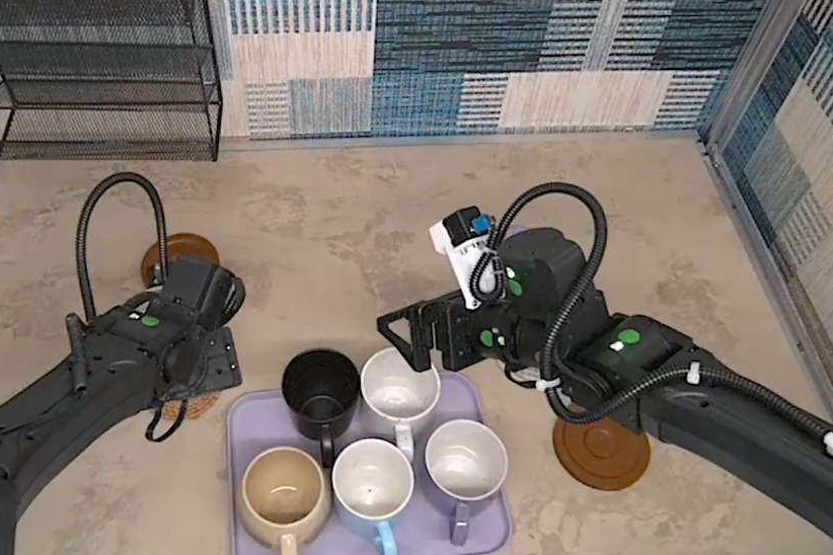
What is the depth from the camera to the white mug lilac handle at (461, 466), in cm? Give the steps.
Opposite edges: (436, 508), (486, 423)
Actual size ≈ 10.6 cm
Size in pixels = √((486 − 436)² + (508 − 423)²) = 99 px
Focal length ≈ 770 px
Distance = focal length × actual size ÷ size in pixels = 770 × 10.6 ÷ 99 = 82.4 cm
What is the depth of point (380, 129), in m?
1.256
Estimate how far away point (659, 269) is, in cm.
107.2
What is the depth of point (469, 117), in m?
1.243
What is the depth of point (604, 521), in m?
0.863
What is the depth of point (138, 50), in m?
1.133
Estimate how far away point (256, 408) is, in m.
0.936
